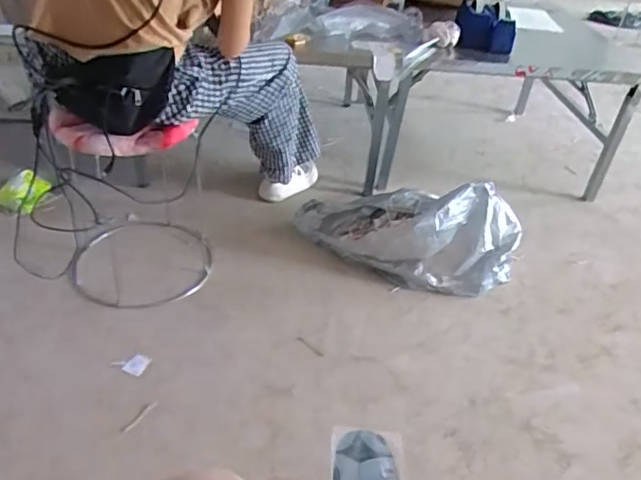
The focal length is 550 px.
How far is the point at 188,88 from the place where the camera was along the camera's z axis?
1.13 m

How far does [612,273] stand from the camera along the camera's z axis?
160.7 cm

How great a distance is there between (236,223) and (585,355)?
3.193 feet

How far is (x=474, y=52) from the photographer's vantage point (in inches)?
64.15

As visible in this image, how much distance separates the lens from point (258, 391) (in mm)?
1131

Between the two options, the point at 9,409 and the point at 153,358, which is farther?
the point at 153,358

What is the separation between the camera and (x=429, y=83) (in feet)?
7.59

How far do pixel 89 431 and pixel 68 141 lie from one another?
577mm

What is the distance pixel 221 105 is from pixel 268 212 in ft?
1.53

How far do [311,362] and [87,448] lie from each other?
0.48m

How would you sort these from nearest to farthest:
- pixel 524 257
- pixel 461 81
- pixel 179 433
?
pixel 179 433 < pixel 524 257 < pixel 461 81

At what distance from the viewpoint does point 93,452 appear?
1.01 metres

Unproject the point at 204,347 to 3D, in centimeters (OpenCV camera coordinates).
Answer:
(-26.2, 24.3, 124.5)

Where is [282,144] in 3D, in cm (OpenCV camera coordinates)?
(-10.8, -26.9, 156.1)

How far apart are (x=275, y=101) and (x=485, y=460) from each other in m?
0.98

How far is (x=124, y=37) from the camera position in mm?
970

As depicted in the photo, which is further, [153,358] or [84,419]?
[153,358]

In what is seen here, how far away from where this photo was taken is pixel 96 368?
1191 millimetres

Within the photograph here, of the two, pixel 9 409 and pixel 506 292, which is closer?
pixel 9 409

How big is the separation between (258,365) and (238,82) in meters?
0.65

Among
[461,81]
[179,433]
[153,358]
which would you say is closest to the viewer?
[179,433]

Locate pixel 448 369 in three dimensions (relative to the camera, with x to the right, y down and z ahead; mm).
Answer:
(289, 293, 1258)

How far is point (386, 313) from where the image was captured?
1.38 m
